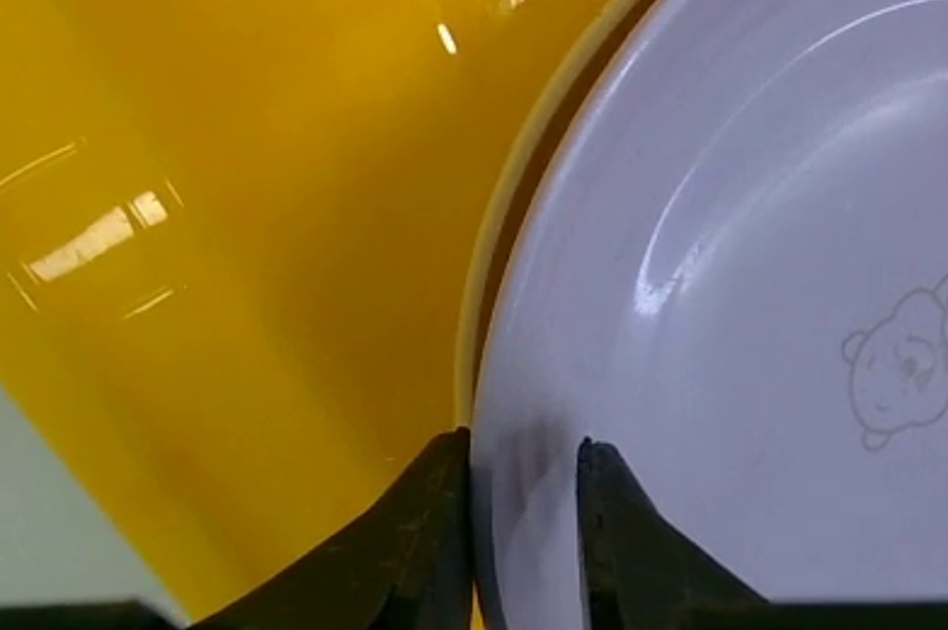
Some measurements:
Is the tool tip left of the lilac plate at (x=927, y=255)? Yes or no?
yes
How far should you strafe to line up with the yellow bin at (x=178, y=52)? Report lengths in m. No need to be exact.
left 0.06 meters
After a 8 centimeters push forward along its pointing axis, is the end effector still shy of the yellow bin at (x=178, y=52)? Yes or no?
no
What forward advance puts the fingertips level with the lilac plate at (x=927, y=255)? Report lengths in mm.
42 millimeters
